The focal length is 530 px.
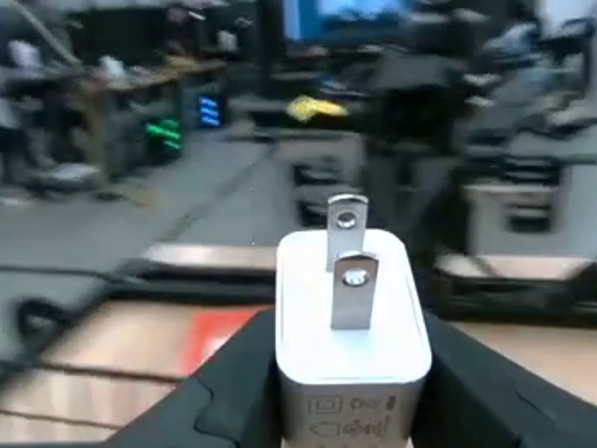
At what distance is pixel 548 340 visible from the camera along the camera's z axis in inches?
20.41

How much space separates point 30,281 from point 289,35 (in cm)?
194.2

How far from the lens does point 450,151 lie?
0.360 metres

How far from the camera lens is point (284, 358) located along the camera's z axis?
82 millimetres

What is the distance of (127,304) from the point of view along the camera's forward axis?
0.633 m

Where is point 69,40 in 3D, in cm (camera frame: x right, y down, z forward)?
(-172.8, -138.4, 395.7)

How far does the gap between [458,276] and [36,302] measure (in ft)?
1.571

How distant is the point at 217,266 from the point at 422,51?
0.413m

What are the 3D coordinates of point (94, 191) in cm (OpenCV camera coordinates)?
(-150.9, -24.1, 387.7)

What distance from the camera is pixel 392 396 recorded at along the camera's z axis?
82mm

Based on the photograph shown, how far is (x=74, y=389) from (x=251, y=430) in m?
0.473

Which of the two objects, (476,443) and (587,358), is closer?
(476,443)

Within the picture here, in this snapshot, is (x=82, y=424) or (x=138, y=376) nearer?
(x=82, y=424)

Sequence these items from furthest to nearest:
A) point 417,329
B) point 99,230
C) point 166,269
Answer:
1. point 99,230
2. point 166,269
3. point 417,329

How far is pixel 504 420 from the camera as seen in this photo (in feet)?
0.204

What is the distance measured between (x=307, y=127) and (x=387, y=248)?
1.136ft

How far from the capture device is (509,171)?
1.150 ft

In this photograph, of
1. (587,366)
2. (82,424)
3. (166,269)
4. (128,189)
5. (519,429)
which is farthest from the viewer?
(128,189)

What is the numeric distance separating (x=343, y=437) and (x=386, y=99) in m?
0.301

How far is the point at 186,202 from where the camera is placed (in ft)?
11.157

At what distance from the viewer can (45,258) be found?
9.077 feet

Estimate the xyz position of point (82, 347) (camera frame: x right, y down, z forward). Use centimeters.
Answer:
(-22.5, 12.8, 54.4)

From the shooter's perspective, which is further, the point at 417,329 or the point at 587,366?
the point at 587,366
